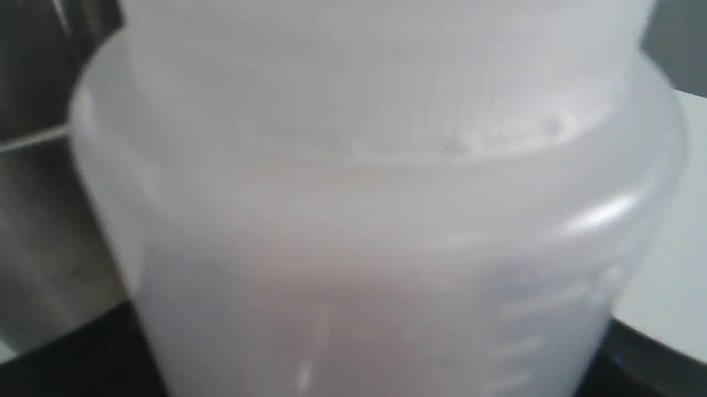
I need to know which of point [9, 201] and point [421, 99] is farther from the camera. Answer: point [421, 99]
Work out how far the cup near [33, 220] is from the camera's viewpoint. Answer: about 9.7 centimeters
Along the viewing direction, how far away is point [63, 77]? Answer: about 14.7 centimeters
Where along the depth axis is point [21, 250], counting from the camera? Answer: about 10.0 centimeters
